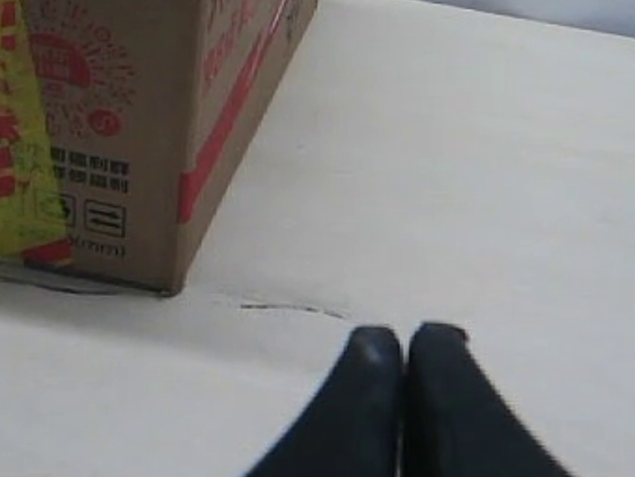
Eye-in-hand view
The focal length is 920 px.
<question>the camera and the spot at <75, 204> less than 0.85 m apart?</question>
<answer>Yep.</answer>
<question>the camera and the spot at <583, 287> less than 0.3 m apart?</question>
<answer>Nope.</answer>
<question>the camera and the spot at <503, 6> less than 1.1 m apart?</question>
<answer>Yep.</answer>
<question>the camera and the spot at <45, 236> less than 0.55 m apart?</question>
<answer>Yep.</answer>
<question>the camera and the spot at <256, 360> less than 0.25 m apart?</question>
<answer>Nope.</answer>
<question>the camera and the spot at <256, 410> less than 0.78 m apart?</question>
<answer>Yep.</answer>
